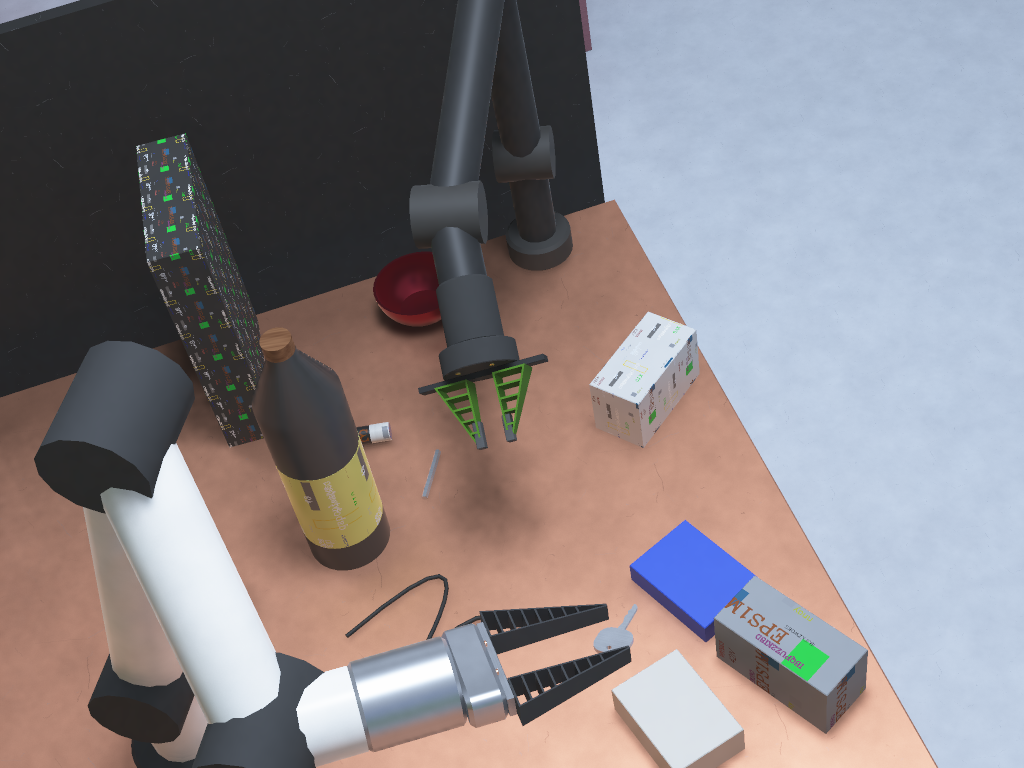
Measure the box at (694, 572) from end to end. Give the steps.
Actual span ≈ 8.2 cm
Edge pixels: (665, 607), (717, 546)
Apparent span = √((717 - 665)² + (607 - 546)²) = 80 px
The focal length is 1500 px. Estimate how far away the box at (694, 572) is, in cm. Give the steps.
Depth = focal length · actual span / apparent span = 1500 · 8.2 / 80 = 153.7 cm
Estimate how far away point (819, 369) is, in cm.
252.7
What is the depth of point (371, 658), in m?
1.115
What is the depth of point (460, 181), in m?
1.445
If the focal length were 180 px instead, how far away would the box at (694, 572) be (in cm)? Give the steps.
Depth = focal length · actual span / apparent span = 180 · 8.2 / 80 = 18.4 cm
